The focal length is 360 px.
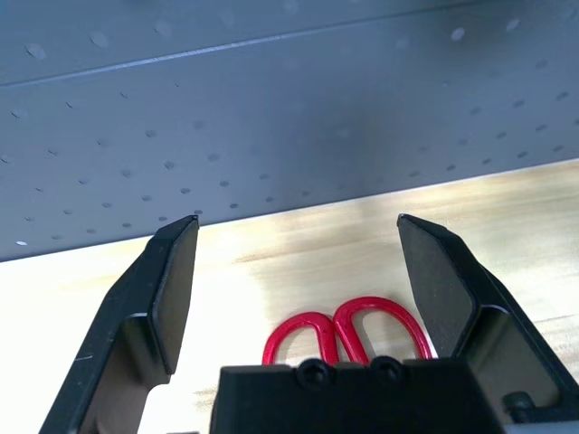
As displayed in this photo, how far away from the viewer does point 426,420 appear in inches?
2.15

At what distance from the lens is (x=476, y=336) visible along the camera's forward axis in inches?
3.38

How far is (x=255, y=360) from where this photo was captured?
0.669 feet

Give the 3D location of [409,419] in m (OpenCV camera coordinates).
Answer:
(0.019, 0.031, 0.055)

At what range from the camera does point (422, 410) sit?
5.6cm

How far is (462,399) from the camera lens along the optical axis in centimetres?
5.7

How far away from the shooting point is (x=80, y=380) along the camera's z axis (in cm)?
6.5

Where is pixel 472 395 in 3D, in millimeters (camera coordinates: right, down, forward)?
(30, 29, 58)

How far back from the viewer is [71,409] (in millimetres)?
60

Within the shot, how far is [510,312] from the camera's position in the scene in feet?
0.258

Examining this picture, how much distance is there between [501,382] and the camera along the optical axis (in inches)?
3.20
